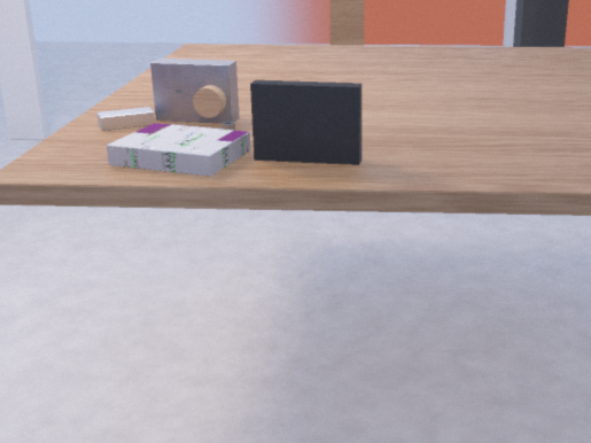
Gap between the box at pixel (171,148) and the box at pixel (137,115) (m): 0.10
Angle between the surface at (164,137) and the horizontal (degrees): 0
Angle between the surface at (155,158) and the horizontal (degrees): 90
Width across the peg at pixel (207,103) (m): 0.05
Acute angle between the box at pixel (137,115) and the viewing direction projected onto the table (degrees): 69
